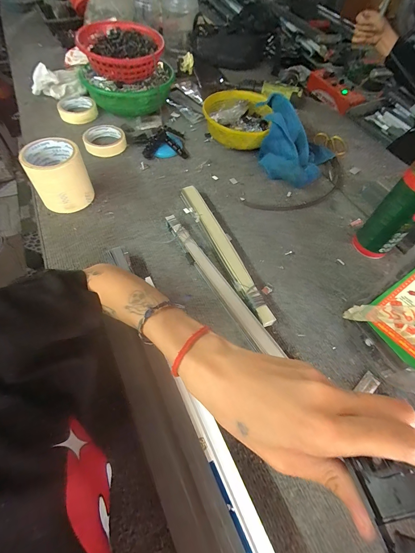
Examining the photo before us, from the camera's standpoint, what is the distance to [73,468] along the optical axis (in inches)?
8.38

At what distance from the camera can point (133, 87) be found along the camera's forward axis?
0.64m

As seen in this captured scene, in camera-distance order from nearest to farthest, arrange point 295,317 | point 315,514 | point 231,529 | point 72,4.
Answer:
point 231,529 → point 315,514 → point 295,317 → point 72,4

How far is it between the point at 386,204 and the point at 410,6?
5.562 feet

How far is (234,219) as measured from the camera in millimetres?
529

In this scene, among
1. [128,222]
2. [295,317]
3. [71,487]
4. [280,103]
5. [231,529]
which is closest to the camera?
[71,487]

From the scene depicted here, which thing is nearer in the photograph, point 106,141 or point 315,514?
point 315,514

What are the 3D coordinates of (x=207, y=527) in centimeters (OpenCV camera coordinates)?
(0.0, 24.1, 25.3)

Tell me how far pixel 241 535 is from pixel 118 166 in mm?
634

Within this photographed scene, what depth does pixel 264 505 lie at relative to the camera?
28.6 cm

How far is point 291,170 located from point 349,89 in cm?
144.4

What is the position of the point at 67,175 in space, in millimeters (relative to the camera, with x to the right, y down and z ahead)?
(-238, -171, 447)

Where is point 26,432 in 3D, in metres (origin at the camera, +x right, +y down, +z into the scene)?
(-0.141, 0.122, 0.206)

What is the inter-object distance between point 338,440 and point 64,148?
557 mm

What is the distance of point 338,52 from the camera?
1686mm

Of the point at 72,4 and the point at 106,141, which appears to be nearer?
the point at 106,141

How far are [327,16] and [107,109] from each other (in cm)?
206.4

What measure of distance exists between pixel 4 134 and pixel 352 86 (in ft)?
6.97

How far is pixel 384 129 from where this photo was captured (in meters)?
1.26

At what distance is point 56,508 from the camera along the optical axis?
19.0 cm

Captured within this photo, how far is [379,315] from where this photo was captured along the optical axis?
334 millimetres

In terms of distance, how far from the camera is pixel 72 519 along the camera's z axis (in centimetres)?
19.5

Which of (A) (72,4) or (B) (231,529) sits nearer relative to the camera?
(B) (231,529)
